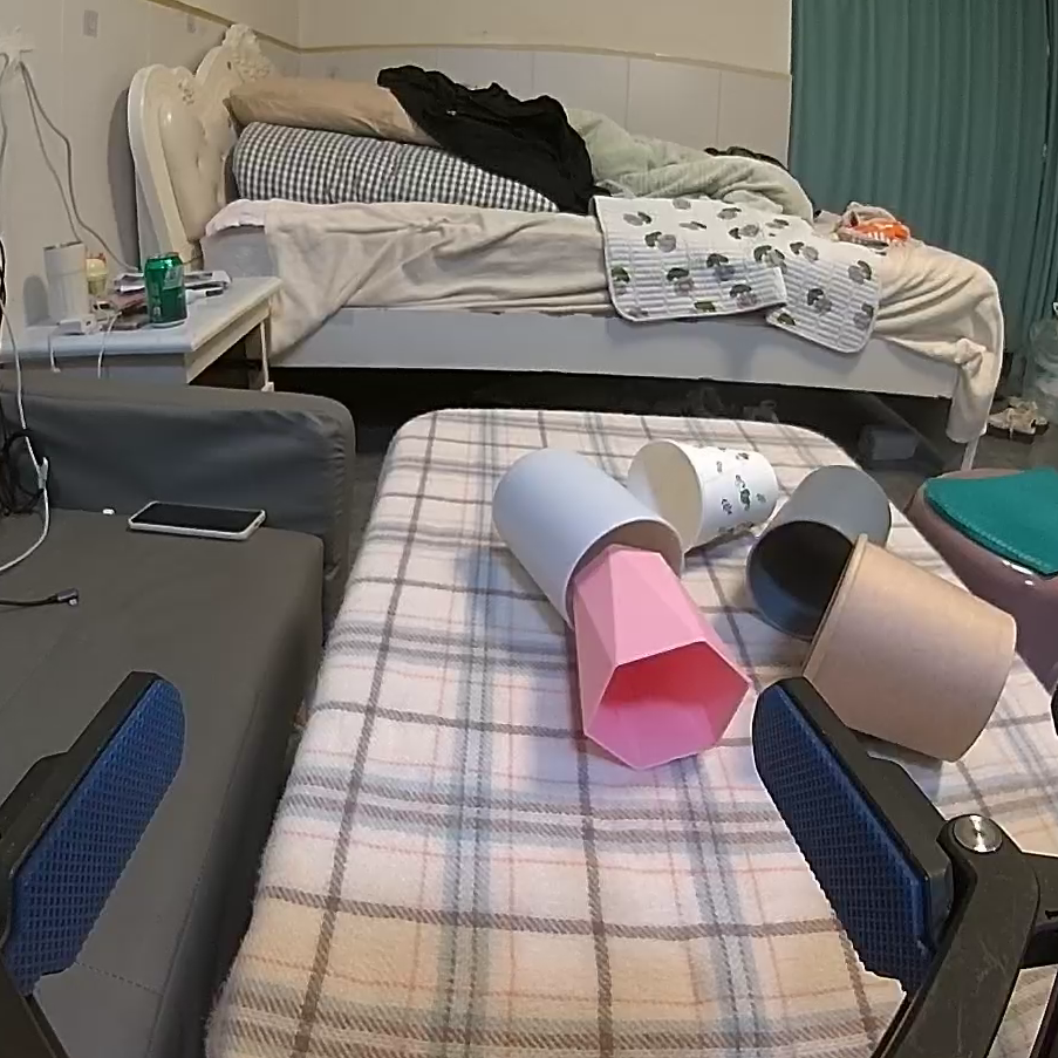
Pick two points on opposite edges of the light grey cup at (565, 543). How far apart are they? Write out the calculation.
True size ~ 6.5 cm
Edges: (530, 573), (628, 492)
Size in pixels = sqrt((628 - 530)**2 + (573 - 492)**2) = 127 px
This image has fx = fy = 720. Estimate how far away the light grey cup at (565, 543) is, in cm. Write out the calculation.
Depth = focal length * true size / size in pixels = 720 * 6.5 / 127 = 36.9 cm
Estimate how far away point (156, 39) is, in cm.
140.6
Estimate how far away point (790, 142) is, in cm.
265.3
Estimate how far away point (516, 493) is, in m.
0.399
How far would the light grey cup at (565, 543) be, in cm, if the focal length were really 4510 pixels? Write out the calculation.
Depth = focal length * true size / size in pixels = 4510 * 6.5 / 127 = 230.8 cm
